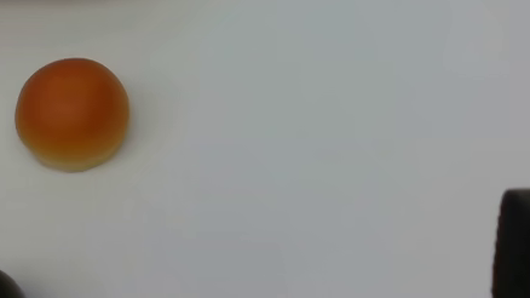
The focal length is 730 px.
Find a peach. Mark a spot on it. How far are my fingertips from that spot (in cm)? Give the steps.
Where the fingertips would meet: pixel (217, 226), depth ≈ 12.0 cm
Peach: pixel (70, 114), depth ≈ 41.2 cm
Forward = object depth - fingertip depth = 41.2 - 12.0 = 29.2 cm
Right of the fingertips ≈ -7.6 cm
Down from the fingertips ≈ 1.0 cm
Distance = √(forward² + right² + down²) = √(29.2² + (-7.6)² + 1.0²) = 30.2 cm
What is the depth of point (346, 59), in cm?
50.2
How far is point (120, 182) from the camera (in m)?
0.436
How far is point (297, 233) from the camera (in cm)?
41.3
